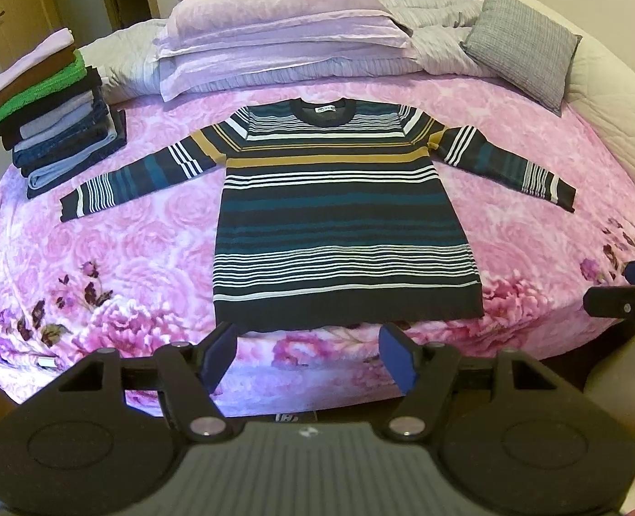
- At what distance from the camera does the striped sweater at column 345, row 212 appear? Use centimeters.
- Estimated at 64.8cm.
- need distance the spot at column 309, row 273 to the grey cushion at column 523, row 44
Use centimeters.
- That's roughly 105.1cm.
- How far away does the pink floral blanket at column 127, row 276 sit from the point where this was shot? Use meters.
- Close to 0.579m.
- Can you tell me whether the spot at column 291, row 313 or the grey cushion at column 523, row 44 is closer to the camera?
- The spot at column 291, row 313 is nearer.
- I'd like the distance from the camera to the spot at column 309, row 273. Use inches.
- It's roughly 22.7in from the lens.
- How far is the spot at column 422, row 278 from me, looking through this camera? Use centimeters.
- 56.4cm, roughly.
